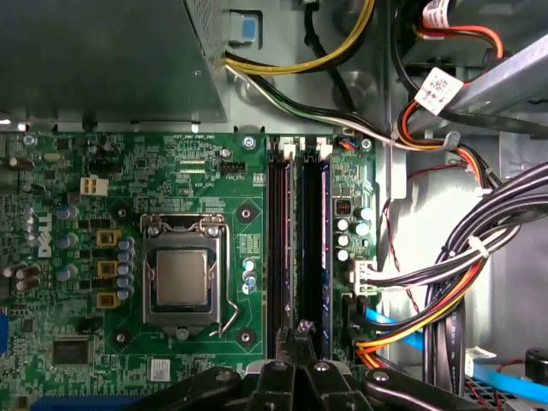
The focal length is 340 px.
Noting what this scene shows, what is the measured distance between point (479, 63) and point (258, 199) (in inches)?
6.43

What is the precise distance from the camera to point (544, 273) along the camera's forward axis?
0.232 metres

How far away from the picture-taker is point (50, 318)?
202 mm

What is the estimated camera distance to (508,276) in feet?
0.756

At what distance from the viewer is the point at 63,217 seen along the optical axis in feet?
0.655

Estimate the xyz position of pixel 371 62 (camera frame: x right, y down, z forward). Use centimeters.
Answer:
(6.5, -9.8, 22.3)

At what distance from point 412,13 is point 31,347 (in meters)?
0.285

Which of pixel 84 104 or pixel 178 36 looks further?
pixel 84 104

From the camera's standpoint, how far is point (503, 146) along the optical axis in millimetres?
170

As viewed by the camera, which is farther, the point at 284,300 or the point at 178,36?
the point at 284,300

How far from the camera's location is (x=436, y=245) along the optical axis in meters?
0.227

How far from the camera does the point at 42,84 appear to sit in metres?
0.154

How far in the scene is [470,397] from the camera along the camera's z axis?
0.575ft

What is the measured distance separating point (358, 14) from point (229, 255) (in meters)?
0.178

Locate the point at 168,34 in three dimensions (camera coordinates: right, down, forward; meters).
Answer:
(-0.035, -0.058, 0.112)

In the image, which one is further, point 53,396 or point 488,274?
point 488,274

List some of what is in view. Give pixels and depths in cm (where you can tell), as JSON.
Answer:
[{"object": "processor socket", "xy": [181, 279], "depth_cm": 19.9}, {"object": "bundled wires", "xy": [429, 334]}]

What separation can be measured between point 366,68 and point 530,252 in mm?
169
